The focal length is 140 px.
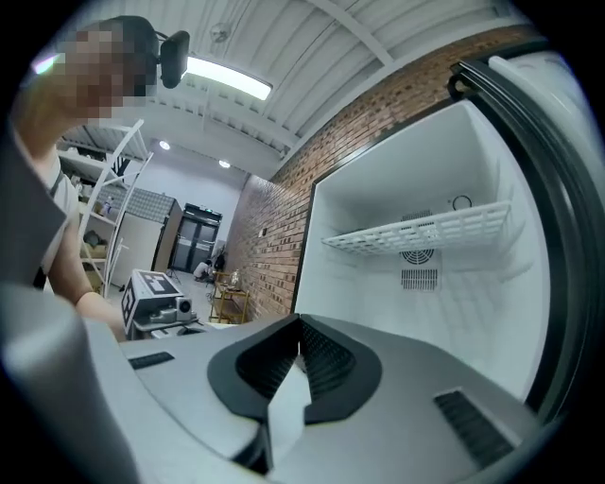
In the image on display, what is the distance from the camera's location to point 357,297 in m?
0.38

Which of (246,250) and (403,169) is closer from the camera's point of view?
(403,169)

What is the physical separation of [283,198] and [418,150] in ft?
4.70

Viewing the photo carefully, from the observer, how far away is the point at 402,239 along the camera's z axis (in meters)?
0.24

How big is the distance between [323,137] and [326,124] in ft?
0.66

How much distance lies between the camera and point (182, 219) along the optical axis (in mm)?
3966

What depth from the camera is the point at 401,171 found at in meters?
0.25

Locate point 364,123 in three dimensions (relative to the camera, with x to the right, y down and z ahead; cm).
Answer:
(43.3, -79.5, 75.2)

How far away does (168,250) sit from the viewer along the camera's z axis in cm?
215.7

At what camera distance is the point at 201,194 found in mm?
4020

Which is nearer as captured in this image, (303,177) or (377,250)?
(377,250)

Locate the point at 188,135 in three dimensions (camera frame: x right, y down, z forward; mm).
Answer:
(-1681, -1585, 1514)

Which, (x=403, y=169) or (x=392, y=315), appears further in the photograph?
(x=392, y=315)

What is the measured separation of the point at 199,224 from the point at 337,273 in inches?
208.03

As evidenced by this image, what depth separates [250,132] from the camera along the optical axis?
1.79 metres

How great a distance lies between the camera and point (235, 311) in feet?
4.71

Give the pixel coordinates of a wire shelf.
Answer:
(425, 230)

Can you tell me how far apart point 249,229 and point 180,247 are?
351.7cm
